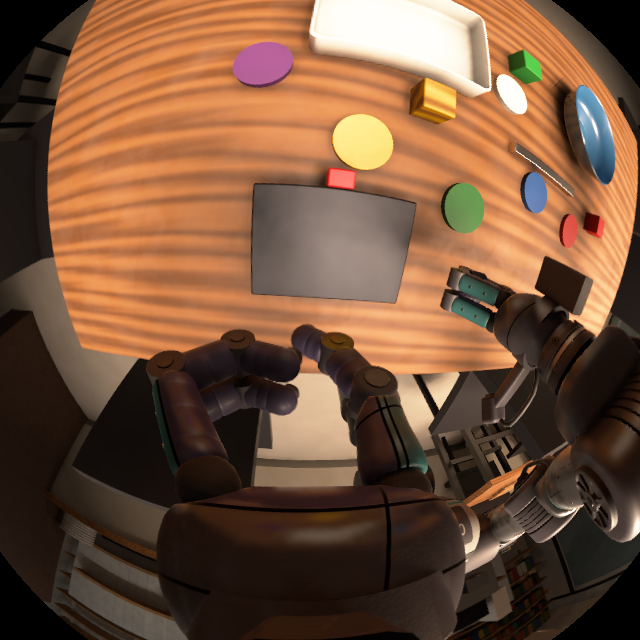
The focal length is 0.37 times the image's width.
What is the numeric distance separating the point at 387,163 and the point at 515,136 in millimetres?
193

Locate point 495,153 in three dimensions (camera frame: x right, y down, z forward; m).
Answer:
(0.201, -0.191, 0.172)

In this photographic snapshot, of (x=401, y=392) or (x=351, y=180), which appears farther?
(x=401, y=392)

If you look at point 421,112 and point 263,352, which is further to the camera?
point 421,112

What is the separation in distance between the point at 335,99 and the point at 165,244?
223mm

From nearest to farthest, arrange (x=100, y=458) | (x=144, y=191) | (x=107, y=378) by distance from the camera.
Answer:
(x=144, y=191)
(x=100, y=458)
(x=107, y=378)

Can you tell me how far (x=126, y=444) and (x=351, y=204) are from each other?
63.6cm

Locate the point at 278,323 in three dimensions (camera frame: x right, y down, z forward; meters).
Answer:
(-0.046, 0.004, 0.263)

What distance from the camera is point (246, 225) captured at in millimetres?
208

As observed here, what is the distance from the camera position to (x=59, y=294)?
0.889 m

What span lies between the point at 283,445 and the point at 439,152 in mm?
1886

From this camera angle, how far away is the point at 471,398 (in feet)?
2.737

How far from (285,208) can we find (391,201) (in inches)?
3.50

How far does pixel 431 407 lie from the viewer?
3.388 ft

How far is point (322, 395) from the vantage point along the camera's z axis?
1.369 meters

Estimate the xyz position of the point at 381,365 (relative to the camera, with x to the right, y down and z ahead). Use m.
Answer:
(0.081, 0.060, 0.304)

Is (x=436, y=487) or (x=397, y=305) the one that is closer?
(x=397, y=305)

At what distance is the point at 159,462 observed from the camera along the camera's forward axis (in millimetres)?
361

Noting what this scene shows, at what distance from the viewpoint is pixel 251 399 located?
7.1cm

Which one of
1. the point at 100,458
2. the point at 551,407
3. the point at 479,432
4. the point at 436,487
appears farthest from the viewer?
the point at 479,432

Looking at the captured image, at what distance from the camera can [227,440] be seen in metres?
0.454

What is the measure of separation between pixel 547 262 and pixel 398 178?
15.9 cm

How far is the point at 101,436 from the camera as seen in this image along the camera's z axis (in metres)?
0.355
